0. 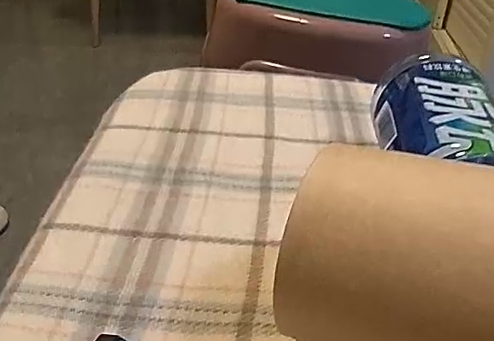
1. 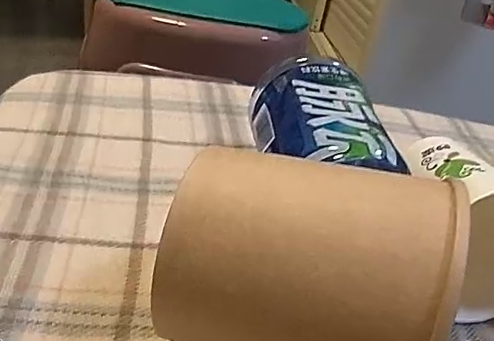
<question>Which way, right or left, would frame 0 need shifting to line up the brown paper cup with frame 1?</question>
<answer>left</answer>
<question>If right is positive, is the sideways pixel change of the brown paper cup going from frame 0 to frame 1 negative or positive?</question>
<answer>negative</answer>
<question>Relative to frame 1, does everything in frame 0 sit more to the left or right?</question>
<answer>right</answer>
